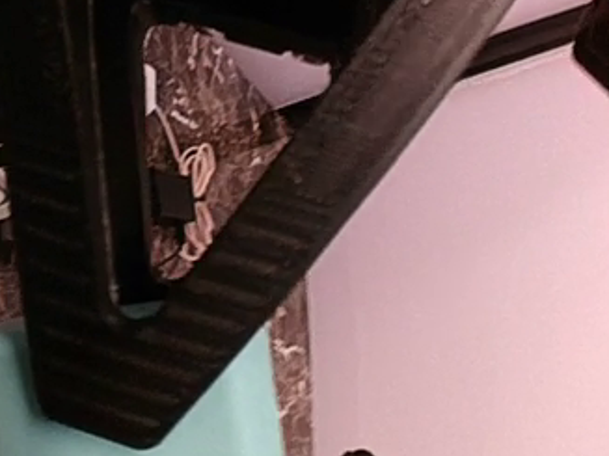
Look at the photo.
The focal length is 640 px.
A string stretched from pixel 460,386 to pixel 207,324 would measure 0.610 m.
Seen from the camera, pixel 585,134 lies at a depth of 0.675 m.
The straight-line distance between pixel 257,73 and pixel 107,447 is 0.711 m.
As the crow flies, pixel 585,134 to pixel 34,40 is 0.713 m.
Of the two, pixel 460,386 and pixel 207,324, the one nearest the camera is pixel 207,324.
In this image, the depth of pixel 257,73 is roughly 0.749 m.
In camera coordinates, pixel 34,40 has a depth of 0.057 m.
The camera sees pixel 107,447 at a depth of 0.071 m.
